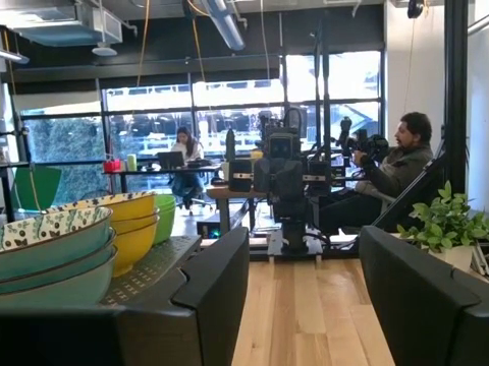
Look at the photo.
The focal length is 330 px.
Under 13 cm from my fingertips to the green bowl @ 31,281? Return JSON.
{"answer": false}
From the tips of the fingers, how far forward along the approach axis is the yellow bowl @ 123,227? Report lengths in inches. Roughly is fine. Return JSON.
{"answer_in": 8}
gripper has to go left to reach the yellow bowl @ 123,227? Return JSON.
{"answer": true}
